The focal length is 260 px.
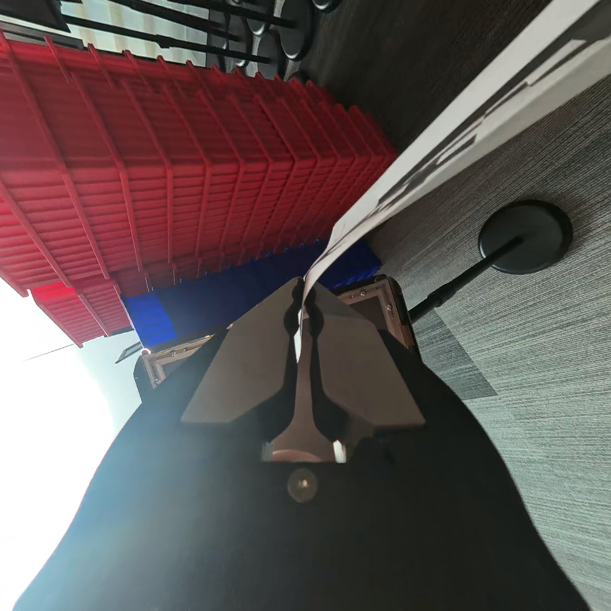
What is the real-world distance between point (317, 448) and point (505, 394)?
1174 millimetres

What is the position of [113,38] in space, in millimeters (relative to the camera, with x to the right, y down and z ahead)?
(-1198, -1666, 1597)

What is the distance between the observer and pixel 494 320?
1.028 meters

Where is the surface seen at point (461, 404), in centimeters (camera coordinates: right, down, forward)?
(4.2, 2.7, 7.0)

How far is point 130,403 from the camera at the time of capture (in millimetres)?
1334

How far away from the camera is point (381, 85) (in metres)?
1.045

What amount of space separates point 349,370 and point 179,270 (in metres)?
1.028

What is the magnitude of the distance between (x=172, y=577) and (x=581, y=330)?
122.2 centimetres

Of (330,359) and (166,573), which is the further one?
(330,359)

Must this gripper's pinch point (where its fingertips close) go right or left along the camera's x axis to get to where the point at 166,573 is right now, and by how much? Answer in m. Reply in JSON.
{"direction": "left", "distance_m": 0.021}

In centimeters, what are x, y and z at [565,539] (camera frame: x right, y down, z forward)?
(113.1, 101.9, 111.7)

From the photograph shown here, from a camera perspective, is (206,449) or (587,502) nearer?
(206,449)

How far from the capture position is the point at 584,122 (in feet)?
2.251

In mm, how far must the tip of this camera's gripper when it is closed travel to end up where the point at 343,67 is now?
1447

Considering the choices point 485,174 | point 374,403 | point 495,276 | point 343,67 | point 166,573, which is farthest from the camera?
point 343,67

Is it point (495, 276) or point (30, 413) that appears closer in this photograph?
point (495, 276)

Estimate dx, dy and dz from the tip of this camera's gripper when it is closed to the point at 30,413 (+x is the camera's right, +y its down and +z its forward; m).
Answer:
(-1.264, 0.510, 1.027)

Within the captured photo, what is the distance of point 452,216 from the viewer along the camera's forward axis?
1014 mm

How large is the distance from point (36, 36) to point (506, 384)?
240.9 centimetres

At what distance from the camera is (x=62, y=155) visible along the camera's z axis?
0.485 metres

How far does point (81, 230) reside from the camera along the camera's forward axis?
0.610m

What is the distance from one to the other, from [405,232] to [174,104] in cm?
97.8

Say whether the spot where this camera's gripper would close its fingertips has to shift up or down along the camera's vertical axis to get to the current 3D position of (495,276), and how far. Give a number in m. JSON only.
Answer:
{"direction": "up", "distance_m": 0.094}

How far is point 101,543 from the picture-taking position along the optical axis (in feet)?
0.142

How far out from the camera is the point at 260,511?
0.046m

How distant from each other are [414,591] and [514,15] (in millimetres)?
1224

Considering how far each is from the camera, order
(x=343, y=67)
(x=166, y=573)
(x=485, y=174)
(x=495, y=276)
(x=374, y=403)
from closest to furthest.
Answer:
(x=166, y=573) → (x=374, y=403) → (x=485, y=174) → (x=495, y=276) → (x=343, y=67)
